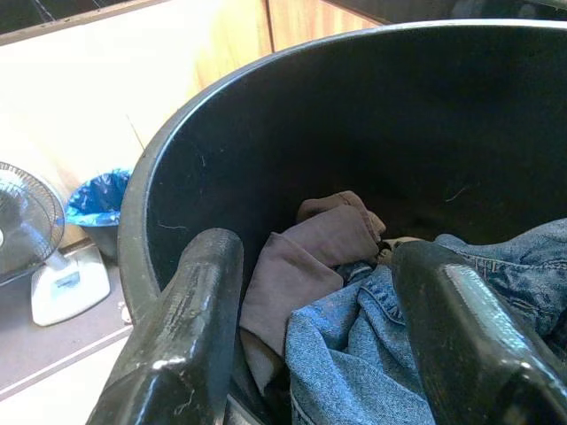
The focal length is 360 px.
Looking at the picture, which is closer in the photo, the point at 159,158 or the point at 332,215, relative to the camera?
the point at 159,158

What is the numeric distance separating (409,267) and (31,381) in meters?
1.033

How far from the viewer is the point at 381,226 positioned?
327 mm

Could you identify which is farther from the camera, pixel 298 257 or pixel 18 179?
pixel 18 179

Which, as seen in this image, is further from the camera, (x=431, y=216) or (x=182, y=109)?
(x=431, y=216)

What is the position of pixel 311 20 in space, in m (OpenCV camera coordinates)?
(0.061, -0.474, 0.888)

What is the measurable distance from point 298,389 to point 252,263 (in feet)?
0.323

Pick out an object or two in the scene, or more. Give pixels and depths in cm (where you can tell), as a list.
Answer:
- white fan [27,220]
- brown garment [301,256]: 26.0 cm

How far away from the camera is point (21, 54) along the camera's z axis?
0.828 meters

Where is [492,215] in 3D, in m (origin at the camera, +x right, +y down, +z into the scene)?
(0.172, 0.002, 0.303)

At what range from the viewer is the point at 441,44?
236mm

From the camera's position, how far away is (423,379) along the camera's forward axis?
3.19 inches

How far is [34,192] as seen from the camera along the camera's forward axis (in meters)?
0.895

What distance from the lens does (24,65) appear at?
0.840 meters

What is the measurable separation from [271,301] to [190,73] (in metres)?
0.948

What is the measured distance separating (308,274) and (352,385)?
0.081 meters

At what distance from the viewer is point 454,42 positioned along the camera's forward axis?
233 millimetres

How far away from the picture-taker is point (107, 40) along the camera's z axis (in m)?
0.888
